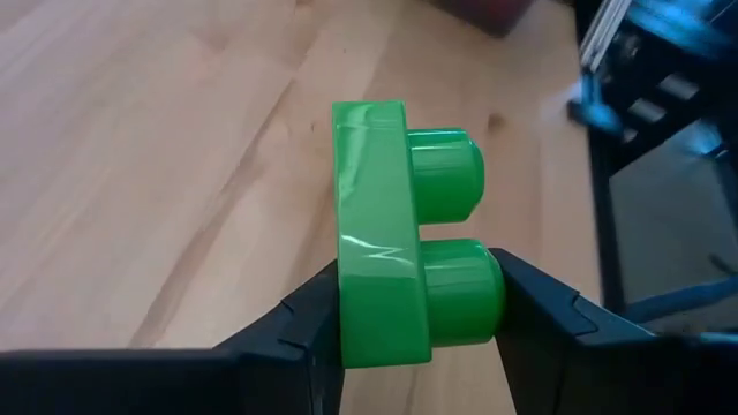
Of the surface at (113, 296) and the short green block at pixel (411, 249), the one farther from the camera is the surface at (113, 296).
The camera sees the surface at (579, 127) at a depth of 313 millimeters.
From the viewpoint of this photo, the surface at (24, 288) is 141 millimeters away.
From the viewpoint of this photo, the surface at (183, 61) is 219 millimeters away.
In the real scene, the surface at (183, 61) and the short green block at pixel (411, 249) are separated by 210 millimeters, point to point.
